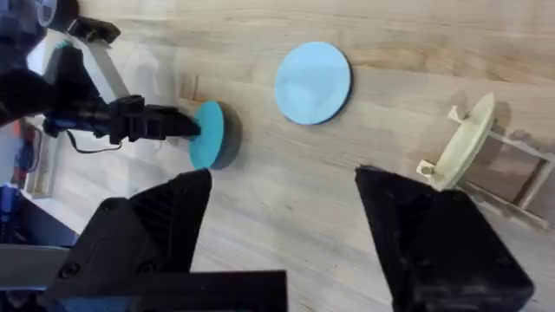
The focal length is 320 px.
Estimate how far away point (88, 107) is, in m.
0.49
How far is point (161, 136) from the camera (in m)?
0.49
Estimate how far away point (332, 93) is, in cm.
42.3
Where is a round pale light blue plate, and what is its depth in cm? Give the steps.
Location: (313, 77)
Endpoints: (312, 42), (312, 124)
Size in pixels = 124 - 42 = 82 px
Real size ~ 11.3 cm
Distance from the camera = focal length * real size / size in pixels = 320 * 11.3 / 82 = 44.1 cm
